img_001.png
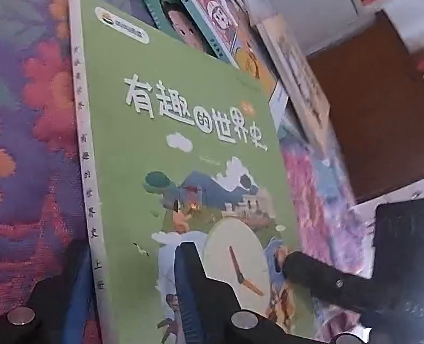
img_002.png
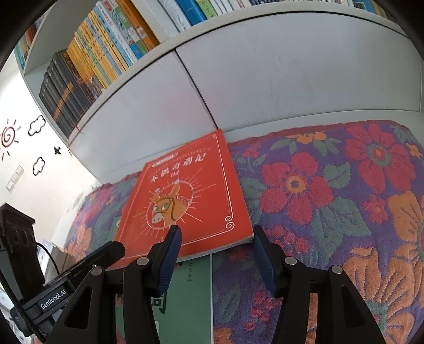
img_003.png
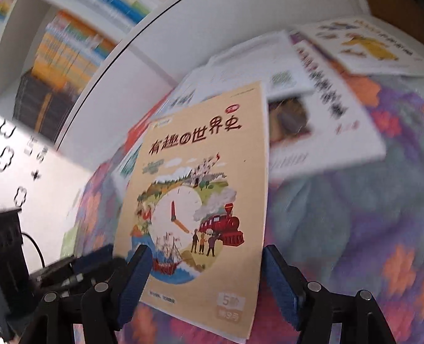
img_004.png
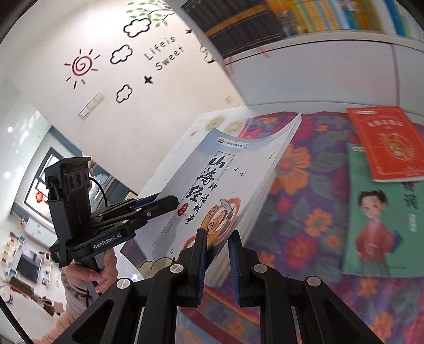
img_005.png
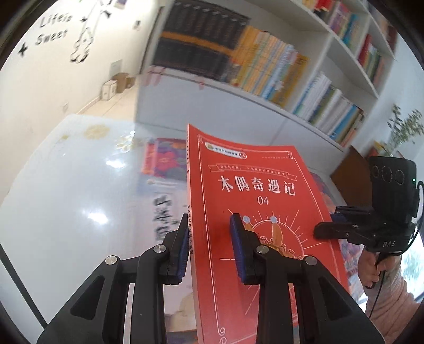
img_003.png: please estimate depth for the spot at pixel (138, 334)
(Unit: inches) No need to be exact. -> Roughly 5 in.
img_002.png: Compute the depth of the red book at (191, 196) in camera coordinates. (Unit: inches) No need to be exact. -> Roughly 7 in.
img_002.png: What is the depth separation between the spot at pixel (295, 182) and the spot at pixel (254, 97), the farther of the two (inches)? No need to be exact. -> Roughly 3 in.
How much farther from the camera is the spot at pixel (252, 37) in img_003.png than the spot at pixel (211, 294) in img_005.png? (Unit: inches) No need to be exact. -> 9 in.
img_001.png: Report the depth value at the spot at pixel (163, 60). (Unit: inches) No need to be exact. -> Roughly 7 in.
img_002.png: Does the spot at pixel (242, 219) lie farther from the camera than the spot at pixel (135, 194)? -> No.
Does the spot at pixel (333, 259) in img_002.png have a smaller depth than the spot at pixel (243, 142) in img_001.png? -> Yes.
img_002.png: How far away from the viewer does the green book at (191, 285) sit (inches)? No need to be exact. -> Roughly 5 in.
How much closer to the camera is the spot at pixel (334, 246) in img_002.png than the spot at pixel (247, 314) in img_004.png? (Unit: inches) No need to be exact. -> 4 in.
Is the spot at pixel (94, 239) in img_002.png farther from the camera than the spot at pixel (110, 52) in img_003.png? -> No.
